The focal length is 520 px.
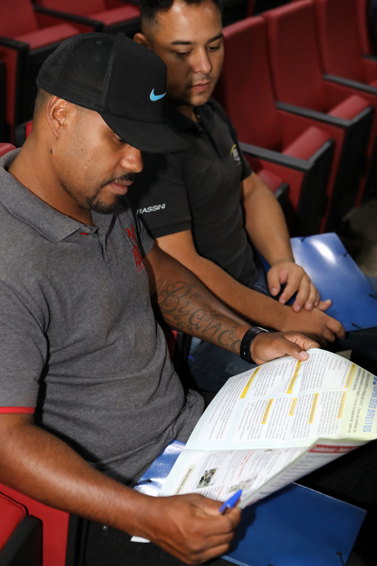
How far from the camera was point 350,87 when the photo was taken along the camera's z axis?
2.89 meters

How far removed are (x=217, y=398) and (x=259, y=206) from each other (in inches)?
33.1

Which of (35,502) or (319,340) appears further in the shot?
(319,340)

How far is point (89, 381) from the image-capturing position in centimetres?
91

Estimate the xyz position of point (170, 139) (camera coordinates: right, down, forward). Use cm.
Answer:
(-3, -24, 88)

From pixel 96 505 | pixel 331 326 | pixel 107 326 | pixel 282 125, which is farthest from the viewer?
pixel 282 125

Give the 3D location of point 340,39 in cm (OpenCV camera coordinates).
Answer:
(93, -149, 322)

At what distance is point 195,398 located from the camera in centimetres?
116

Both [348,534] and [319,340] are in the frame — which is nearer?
[348,534]

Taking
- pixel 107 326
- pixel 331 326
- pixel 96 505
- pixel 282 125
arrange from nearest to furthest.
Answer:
pixel 96 505 → pixel 107 326 → pixel 331 326 → pixel 282 125

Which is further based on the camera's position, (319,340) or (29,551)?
(319,340)

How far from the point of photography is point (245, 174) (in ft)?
5.64

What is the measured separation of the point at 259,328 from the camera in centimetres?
120

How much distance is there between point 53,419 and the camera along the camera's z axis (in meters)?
0.89

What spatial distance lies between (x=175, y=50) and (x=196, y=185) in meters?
0.35

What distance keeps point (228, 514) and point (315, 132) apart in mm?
1891

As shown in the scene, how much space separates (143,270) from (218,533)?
1.68ft

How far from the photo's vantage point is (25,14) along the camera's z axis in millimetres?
2697

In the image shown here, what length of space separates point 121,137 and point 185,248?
1.78 feet

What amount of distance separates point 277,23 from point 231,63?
0.49 m

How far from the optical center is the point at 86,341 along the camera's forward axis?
0.88 metres

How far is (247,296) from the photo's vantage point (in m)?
1.41

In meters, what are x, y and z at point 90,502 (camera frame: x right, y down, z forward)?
(-0.14, 0.31, 0.75)
